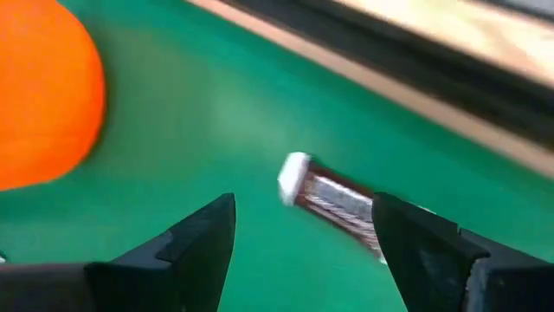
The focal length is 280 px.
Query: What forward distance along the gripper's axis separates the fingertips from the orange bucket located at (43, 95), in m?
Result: Approx. 0.083 m.
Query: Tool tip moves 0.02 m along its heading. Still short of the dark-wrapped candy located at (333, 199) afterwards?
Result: Yes.
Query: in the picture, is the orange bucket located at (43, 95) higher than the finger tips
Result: Yes.
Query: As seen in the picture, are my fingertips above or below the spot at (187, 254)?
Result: Above.
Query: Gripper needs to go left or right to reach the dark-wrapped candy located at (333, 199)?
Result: Right.
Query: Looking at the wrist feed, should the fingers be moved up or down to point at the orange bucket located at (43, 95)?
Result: Up.
